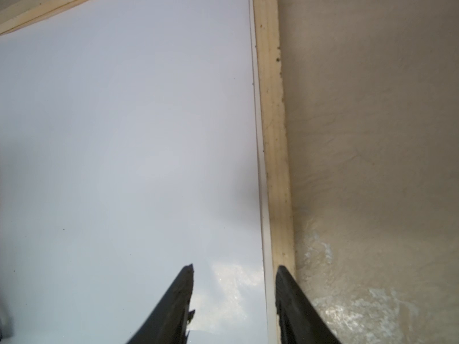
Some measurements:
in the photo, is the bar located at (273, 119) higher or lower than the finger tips higher
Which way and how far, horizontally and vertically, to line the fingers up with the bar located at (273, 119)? right: 1.1 inches; up: 2.3 inches
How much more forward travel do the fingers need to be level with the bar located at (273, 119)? roughly 2.5 inches
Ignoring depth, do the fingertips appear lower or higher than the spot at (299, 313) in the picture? higher
